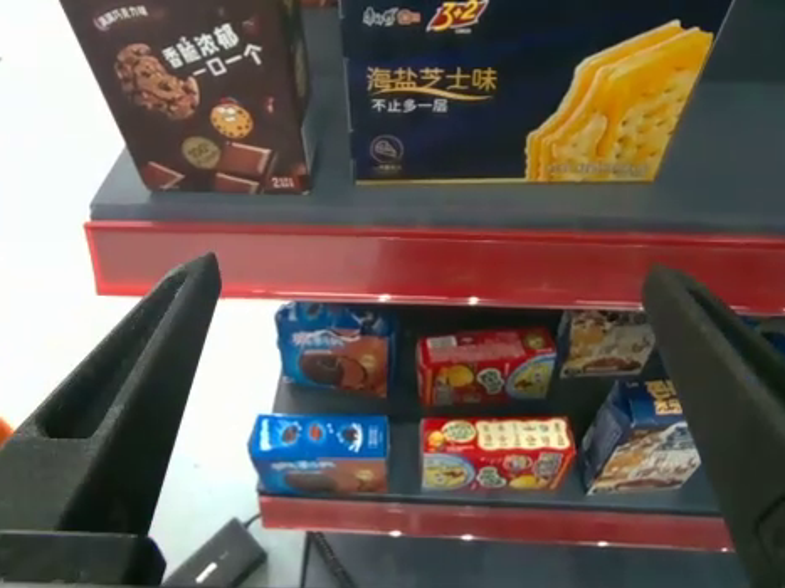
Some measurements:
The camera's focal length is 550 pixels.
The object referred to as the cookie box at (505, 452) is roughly fourteen centimetres long.
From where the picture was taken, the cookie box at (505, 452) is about fifty-three centimetres away.
